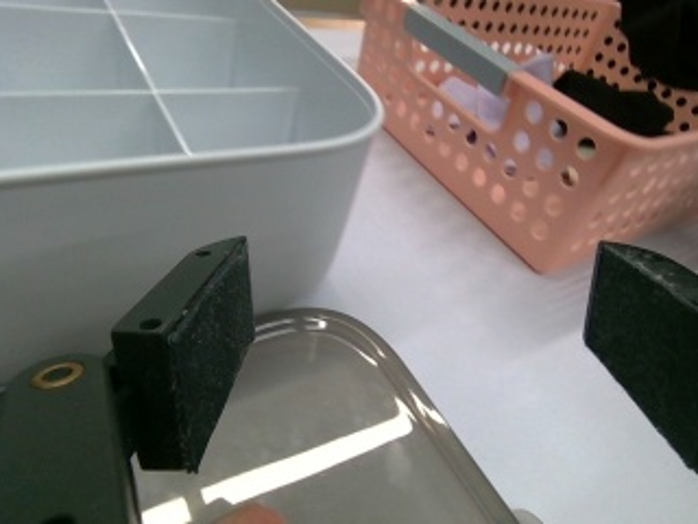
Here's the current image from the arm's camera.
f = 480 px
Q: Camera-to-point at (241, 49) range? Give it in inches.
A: Approximately 10.0 in
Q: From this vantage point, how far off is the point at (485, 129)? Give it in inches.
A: Approximately 9.5 in
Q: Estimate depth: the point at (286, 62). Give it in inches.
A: Approximately 8.5 in
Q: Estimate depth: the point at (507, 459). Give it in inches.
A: Approximately 6.4 in
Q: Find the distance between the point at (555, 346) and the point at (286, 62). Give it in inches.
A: Approximately 6.9 in
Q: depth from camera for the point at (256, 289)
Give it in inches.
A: Approximately 6.6 in
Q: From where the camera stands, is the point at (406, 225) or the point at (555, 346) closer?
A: The point at (555, 346)
